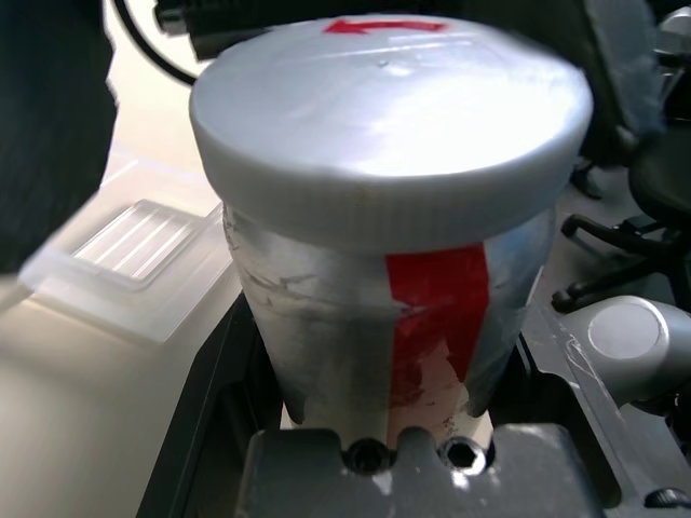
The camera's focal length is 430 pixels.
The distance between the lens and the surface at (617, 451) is 0.066m.
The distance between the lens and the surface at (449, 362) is 0.069m.
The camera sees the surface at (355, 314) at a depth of 0.061m.
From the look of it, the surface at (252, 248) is 0.063m from the camera.
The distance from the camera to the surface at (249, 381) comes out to 0.082m.
